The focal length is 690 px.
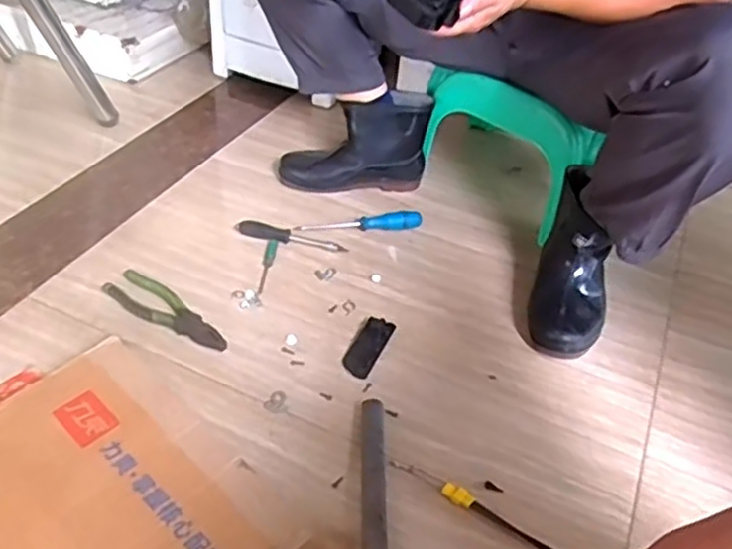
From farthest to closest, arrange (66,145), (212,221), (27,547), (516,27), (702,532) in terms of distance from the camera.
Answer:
(66,145) → (212,221) → (516,27) → (27,547) → (702,532)

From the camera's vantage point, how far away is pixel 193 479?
709 millimetres

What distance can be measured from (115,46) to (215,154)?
1.129ft

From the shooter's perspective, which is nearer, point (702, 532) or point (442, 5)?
point (702, 532)

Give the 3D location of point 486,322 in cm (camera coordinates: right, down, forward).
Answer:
(16.2, 6.5, 93.4)

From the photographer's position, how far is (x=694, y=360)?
0.908m

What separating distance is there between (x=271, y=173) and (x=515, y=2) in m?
0.533

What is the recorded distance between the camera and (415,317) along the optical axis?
93.1cm

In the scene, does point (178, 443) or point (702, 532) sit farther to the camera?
point (178, 443)

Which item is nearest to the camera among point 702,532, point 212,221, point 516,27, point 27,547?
point 702,532

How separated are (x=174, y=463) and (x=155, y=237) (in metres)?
0.409

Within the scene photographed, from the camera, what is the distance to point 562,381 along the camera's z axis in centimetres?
86.6

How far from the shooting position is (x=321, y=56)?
3.229 ft

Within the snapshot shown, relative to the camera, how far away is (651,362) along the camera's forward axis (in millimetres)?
906

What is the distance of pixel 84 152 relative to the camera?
120.1 centimetres

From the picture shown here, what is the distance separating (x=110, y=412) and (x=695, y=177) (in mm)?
660

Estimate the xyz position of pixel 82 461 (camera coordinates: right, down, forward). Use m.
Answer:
(-0.290, 0.192, 0.711)

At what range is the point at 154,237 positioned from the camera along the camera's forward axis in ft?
3.358

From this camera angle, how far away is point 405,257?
102.6cm

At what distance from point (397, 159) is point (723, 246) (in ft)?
1.802

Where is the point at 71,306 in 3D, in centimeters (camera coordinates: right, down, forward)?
(-38.2, 4.2, 90.0)

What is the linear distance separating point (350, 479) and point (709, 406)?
0.453 m

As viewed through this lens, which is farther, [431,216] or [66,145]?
[66,145]
